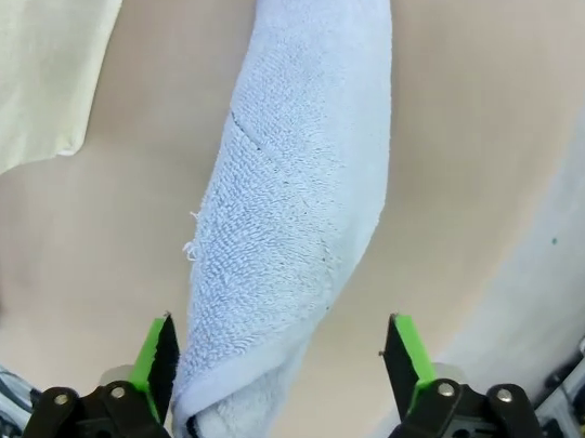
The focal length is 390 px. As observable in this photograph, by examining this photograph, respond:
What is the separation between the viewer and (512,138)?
23.2 cm

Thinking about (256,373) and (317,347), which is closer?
(256,373)

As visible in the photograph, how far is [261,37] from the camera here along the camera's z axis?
0.521 ft

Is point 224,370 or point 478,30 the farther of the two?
point 478,30

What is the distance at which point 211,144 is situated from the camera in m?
0.256

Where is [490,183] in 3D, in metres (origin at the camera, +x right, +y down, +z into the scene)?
(0.135, -0.024, 0.246)

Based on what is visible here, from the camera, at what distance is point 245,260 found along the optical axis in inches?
4.68

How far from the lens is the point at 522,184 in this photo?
0.796 ft

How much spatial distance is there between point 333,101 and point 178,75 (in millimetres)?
140

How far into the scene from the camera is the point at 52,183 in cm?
27.9

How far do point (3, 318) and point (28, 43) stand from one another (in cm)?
34.2

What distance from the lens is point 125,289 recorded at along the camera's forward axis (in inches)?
12.24

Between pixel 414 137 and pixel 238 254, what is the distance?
0.166 m

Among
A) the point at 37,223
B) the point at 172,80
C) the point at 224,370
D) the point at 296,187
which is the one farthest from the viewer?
the point at 37,223

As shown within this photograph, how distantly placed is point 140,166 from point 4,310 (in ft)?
0.873

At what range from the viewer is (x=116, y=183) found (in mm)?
273

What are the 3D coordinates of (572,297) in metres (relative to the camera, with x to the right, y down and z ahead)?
(1.117, 0.312, 1.268)

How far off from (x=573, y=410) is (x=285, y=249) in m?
1.795

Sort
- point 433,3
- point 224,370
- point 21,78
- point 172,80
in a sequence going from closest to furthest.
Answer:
point 224,370 → point 21,78 → point 433,3 → point 172,80

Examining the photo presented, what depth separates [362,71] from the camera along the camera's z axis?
157 millimetres

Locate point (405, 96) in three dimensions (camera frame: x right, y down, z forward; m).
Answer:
(0.071, -0.076, 0.231)

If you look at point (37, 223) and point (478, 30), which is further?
point (37, 223)

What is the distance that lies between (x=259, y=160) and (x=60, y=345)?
1.176ft
